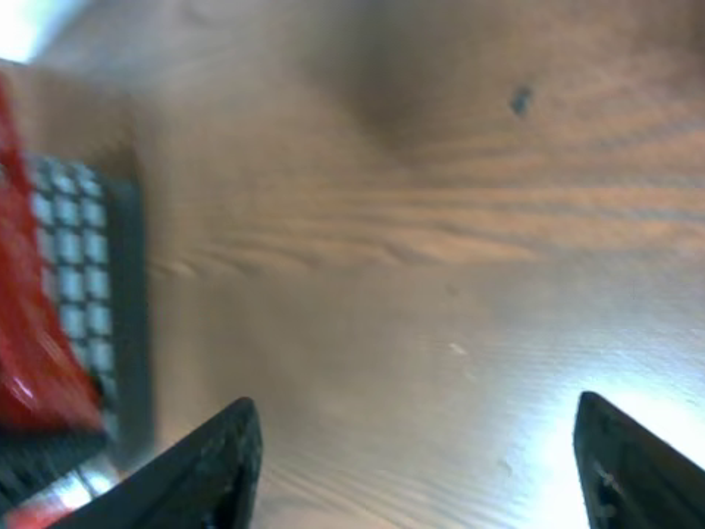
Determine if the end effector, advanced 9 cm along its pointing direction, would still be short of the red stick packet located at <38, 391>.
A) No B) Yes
A
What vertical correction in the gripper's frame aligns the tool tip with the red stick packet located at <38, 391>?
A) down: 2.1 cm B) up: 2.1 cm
A
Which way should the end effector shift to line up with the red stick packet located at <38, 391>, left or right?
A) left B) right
A
